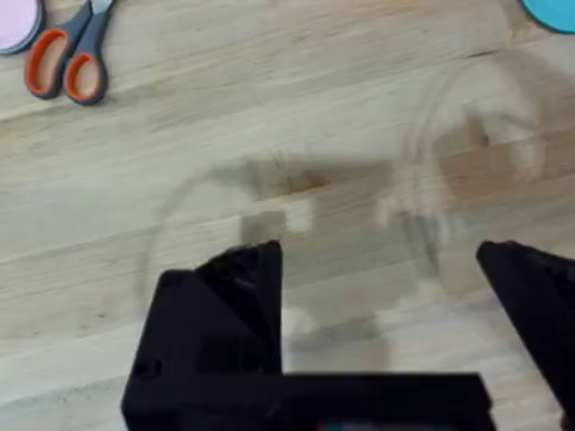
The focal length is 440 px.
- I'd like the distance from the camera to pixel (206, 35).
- approx. 43.2cm
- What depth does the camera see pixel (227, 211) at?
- approx. 43.4cm
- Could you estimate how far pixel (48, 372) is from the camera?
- approx. 43.4cm
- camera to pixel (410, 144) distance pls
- approx. 43.4cm
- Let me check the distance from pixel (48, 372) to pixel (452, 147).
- approx. 46.2cm
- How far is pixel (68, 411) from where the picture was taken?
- approx. 43.5cm
